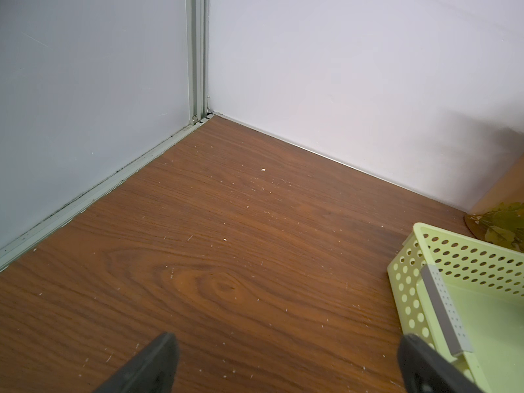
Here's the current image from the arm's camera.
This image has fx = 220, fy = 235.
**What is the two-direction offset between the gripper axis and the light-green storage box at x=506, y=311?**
Right 33.5 centimeters, down 19.2 centimeters

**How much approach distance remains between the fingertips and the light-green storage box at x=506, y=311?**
17.6 centimeters

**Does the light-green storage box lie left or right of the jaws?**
Right

